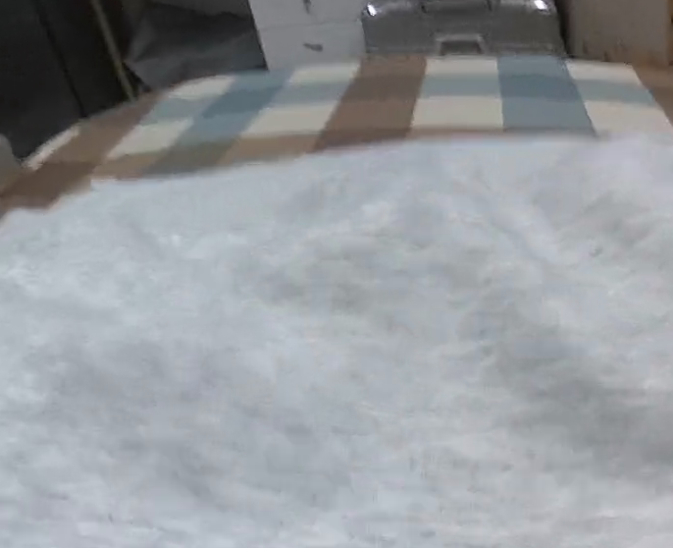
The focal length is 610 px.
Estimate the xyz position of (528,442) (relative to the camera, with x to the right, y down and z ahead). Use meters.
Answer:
(0.046, 0.037, 0.134)

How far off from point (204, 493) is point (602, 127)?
1.221 feet

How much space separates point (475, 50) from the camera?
4.523ft

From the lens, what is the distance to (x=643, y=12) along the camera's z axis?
137.0 centimetres

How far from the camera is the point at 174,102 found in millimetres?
570

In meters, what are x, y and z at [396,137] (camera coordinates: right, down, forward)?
(0.042, -0.094, 0.405)

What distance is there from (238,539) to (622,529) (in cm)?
8.5

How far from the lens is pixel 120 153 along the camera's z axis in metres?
0.479

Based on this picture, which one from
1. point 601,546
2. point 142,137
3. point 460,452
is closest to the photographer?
point 601,546

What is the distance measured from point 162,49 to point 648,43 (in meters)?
1.499

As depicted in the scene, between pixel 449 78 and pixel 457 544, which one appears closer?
pixel 457 544

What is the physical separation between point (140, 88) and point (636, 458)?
6.890ft

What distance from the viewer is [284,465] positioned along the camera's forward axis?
0.450ft

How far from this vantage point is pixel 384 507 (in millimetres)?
126

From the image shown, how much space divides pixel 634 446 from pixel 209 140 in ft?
1.300

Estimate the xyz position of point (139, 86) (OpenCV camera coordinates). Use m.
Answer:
(-0.643, -0.672, 1.962)

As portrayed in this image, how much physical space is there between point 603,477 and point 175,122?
47.7 cm

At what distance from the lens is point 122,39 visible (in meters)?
1.975

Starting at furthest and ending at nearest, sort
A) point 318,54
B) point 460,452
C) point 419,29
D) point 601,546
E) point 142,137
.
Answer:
1. point 318,54
2. point 419,29
3. point 142,137
4. point 460,452
5. point 601,546

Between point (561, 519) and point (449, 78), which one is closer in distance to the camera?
point (561, 519)

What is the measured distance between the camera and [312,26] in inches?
65.94

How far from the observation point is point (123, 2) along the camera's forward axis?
1.984m
